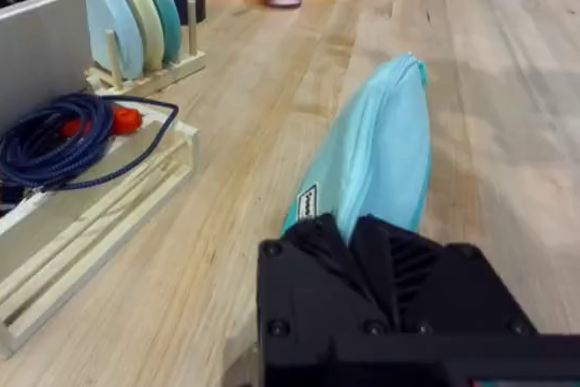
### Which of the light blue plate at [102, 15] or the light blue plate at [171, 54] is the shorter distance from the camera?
the light blue plate at [102, 15]

